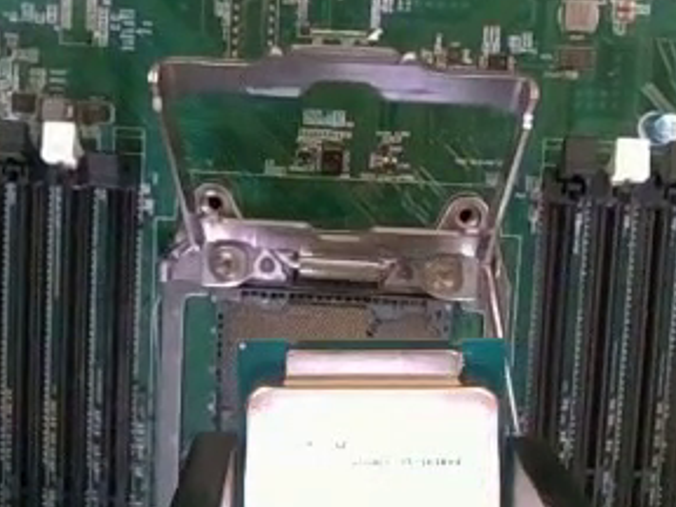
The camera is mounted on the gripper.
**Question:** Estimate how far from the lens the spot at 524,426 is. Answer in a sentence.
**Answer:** Its depth is about 205mm.

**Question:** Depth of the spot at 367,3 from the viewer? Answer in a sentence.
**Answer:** That's 195mm.

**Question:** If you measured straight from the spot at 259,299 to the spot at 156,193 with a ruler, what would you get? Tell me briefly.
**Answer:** Roughly 33mm in a straight line.

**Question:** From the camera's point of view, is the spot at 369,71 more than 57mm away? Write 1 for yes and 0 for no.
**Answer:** 1

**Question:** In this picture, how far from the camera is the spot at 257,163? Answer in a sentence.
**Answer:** It's roughly 201mm from the lens.

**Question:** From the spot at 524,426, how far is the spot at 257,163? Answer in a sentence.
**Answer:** My estimate is 82mm.

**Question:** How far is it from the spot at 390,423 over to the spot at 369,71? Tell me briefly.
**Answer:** Best guess: 54mm.

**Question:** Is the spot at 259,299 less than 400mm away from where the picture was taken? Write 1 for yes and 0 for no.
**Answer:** 1

